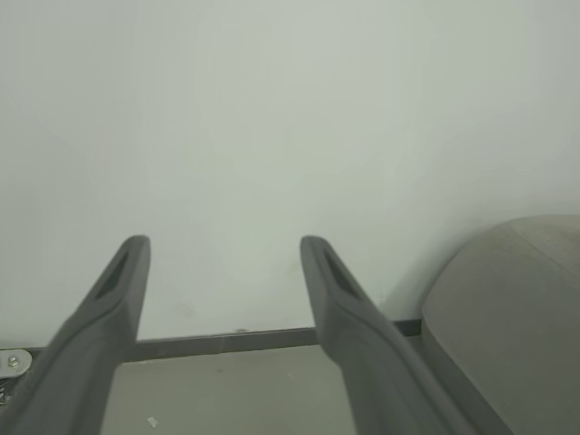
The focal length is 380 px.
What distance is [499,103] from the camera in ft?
1.89

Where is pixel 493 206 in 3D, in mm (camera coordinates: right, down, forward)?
(349, -19, 700)

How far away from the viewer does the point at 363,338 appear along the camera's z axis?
0.08 m

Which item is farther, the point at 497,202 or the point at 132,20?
the point at 497,202

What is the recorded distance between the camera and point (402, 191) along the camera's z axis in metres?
0.61

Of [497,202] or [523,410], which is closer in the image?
[523,410]

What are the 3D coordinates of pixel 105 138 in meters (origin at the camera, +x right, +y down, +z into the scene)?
(-0.210, -0.091, 0.407)

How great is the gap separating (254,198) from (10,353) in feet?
1.37

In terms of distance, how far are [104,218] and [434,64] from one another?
47.1 centimetres

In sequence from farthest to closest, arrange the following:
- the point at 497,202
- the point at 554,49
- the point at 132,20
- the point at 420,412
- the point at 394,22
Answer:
1. the point at 497,202
2. the point at 554,49
3. the point at 394,22
4. the point at 132,20
5. the point at 420,412

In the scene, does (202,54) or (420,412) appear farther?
(202,54)

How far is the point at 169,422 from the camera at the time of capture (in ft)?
1.80

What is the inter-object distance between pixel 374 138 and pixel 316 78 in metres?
0.13

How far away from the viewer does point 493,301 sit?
60.6 centimetres

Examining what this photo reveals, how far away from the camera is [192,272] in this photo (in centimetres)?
56.3

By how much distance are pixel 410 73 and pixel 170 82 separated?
0.30 metres

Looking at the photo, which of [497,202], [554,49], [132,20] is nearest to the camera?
[132,20]

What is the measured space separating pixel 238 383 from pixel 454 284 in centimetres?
39.2

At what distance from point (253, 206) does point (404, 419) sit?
0.47 m

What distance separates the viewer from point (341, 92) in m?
0.48

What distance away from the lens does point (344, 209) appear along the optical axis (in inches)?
23.31

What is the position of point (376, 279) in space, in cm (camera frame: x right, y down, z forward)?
(15.4, 11.0, 71.2)

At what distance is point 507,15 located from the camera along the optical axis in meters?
0.50
